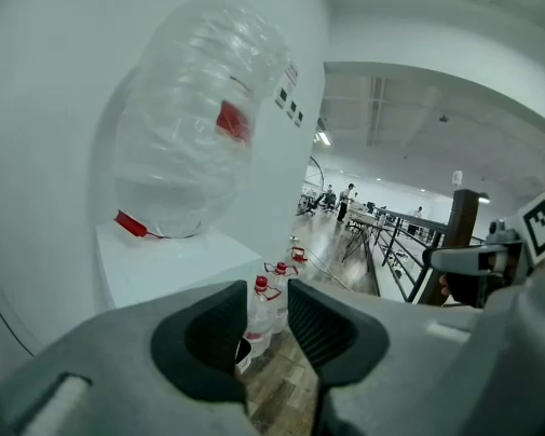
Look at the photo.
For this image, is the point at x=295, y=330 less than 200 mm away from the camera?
Yep
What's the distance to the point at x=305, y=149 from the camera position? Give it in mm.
About 1217 mm
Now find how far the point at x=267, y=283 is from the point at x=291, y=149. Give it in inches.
About 32.6 in
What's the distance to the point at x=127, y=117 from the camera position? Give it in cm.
About 15.6 cm
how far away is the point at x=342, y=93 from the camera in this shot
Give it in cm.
About 304.5 cm
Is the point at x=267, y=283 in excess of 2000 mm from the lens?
Nope
